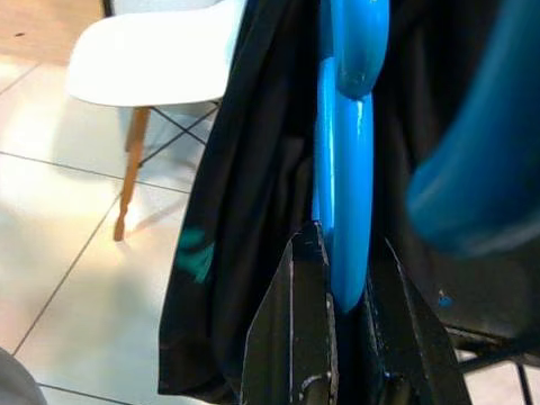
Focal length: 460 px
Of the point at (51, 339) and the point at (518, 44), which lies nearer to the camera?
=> the point at (518, 44)
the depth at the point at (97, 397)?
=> 33.8 inches
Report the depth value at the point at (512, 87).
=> 3.6 inches
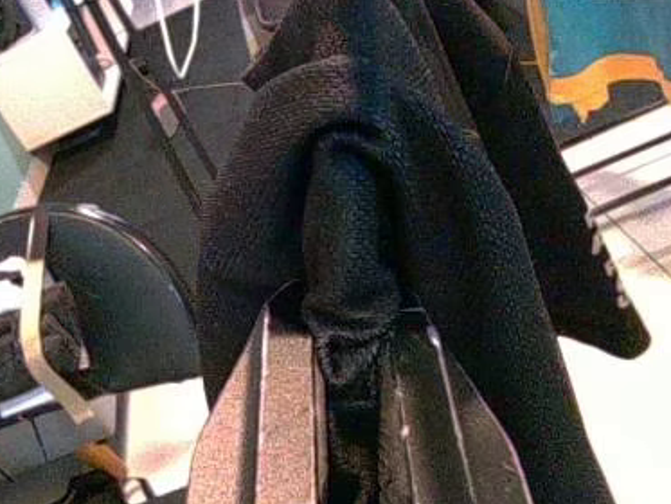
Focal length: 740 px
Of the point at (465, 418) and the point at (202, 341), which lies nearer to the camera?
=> the point at (465, 418)
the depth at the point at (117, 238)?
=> 24.2 inches
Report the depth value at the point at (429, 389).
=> 3.2 inches
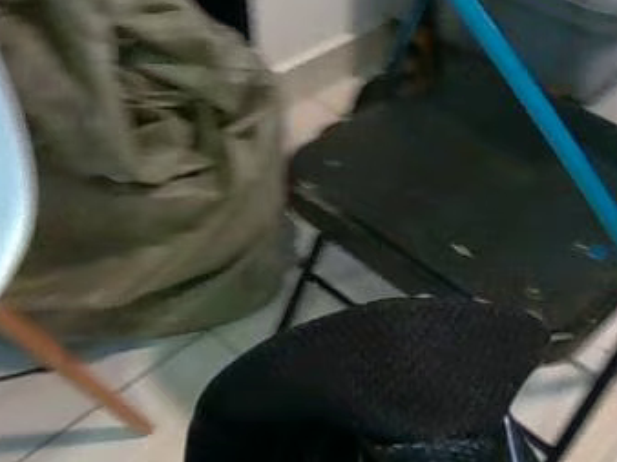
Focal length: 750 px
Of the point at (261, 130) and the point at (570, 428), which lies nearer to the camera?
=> the point at (570, 428)
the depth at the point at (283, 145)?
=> 37.7 inches
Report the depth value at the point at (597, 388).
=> 29.8 inches
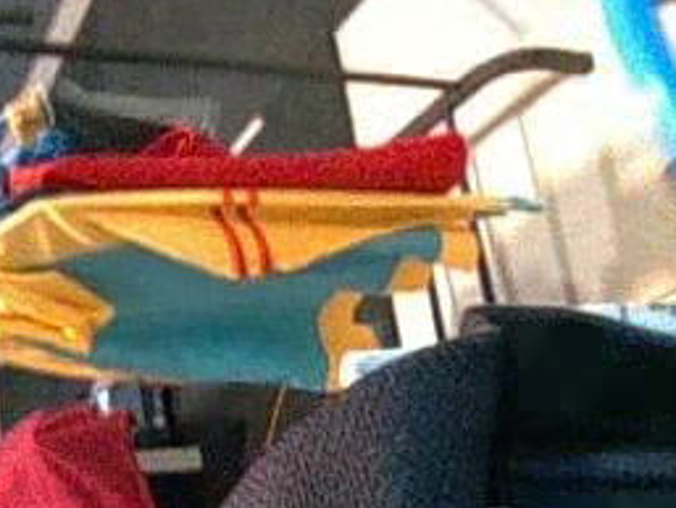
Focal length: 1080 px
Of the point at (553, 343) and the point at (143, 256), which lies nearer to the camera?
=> the point at (553, 343)
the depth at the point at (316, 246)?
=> 39.6 inches
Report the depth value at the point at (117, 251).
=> 39.7 inches
